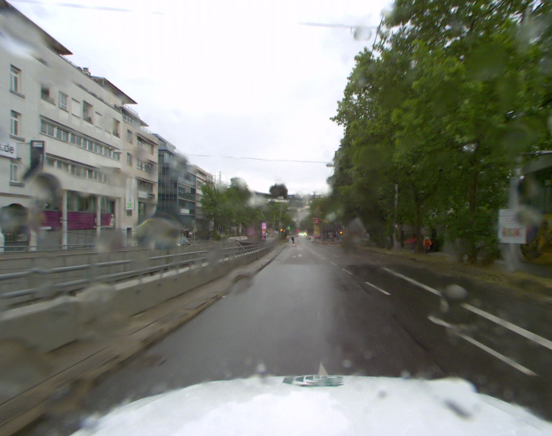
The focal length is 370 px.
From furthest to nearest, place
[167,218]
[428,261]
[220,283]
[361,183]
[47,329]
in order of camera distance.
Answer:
[167,218] → [361,183] → [428,261] → [220,283] → [47,329]

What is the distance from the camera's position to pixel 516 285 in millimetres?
9998

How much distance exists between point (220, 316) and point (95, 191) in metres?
40.0

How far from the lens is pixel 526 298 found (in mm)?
8584

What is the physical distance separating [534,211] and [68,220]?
40842mm

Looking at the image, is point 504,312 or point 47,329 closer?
point 47,329

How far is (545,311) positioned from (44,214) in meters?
38.7

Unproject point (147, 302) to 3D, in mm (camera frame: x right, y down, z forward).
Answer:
(-2505, 1659, 7411)

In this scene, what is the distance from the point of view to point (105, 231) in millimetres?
48441

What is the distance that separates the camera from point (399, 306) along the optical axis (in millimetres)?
7880

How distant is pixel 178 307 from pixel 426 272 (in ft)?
40.3

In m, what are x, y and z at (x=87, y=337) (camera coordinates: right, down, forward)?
(-2.57, 1.64, 5.23)

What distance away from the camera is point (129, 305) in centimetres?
670

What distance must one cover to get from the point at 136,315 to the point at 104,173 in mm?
41848

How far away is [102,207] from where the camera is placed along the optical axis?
46057 millimetres

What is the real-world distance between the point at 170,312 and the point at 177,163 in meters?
70.3

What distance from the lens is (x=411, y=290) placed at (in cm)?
1030

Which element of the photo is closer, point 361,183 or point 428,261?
point 428,261

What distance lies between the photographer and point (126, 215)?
166 feet

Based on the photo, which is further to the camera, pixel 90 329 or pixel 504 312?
pixel 504 312

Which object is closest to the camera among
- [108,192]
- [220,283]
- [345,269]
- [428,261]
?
[220,283]

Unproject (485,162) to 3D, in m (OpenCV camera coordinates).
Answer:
(6.37, -1.66, 10.71)

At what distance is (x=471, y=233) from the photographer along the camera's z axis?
14.8 meters
